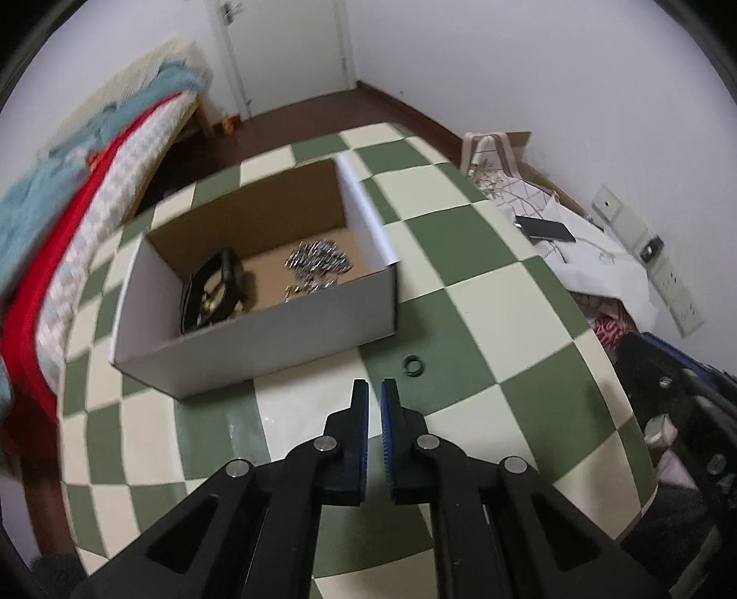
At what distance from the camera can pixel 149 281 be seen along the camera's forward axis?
17.1 cm

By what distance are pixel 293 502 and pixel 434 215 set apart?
24.6 centimetres

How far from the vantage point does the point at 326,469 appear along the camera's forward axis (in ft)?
0.217

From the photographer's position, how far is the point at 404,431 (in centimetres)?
7.9

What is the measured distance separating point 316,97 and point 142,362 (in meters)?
2.345

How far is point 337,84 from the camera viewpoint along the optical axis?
5.460 feet

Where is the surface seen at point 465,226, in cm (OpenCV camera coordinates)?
(8.5, -7.7, 23.4)

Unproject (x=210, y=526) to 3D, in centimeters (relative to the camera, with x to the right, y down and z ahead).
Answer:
(-3.3, 4.4, 3.9)

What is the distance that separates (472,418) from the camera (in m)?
0.156

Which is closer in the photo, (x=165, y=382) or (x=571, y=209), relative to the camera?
(x=165, y=382)

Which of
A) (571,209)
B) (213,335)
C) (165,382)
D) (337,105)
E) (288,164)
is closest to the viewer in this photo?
(213,335)

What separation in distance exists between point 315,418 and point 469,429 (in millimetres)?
94

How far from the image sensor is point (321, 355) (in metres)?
0.181

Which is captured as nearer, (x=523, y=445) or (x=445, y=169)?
(x=523, y=445)

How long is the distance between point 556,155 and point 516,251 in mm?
703

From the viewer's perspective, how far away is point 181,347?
123 mm

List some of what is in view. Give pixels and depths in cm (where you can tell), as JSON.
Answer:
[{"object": "green-and-cream checkered table", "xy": [483, 314], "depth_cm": 19.0}, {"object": "open white cardboard box", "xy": [258, 332], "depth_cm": 13.6}, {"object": "small dark ring", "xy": [413, 365]}]

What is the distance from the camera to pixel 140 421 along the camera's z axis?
0.163 metres
